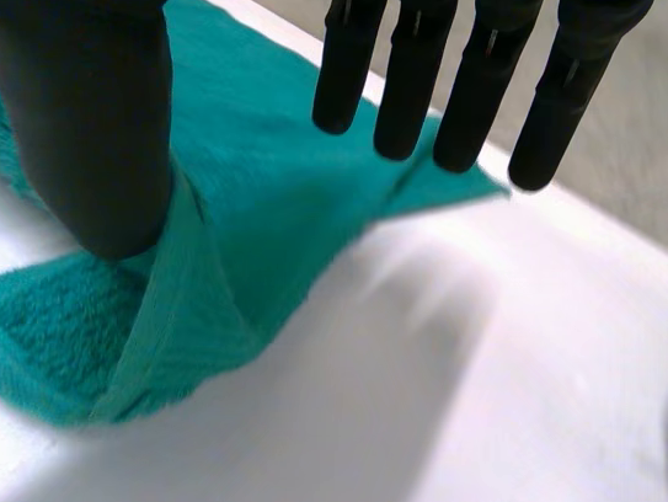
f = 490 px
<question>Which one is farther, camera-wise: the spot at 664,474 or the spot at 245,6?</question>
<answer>It would be the spot at 245,6.</answer>
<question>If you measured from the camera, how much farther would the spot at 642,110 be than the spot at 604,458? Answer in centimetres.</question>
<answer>That's about 28.3 cm.</answer>
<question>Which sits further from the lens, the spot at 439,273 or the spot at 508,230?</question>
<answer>That would be the spot at 508,230.</answer>
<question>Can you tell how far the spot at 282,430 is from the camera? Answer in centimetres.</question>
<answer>Approximately 14.3 cm.</answer>
